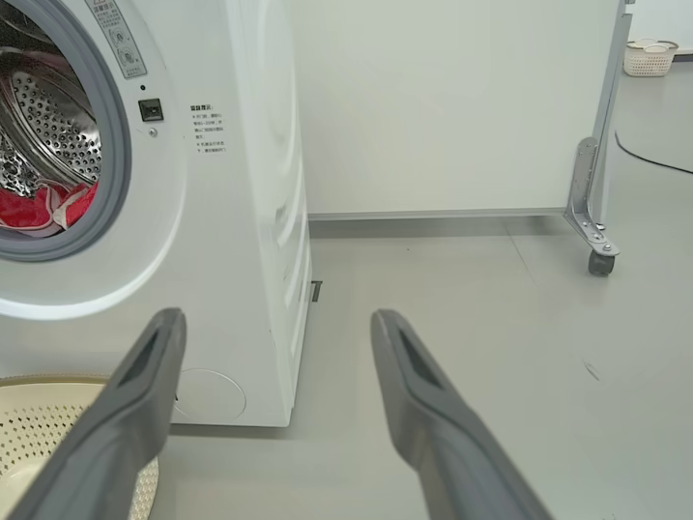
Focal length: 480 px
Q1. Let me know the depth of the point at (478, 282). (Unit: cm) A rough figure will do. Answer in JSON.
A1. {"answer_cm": 91}

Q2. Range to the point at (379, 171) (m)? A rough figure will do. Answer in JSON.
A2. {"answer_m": 0.99}

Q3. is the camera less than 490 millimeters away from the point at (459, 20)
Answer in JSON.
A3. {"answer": false}

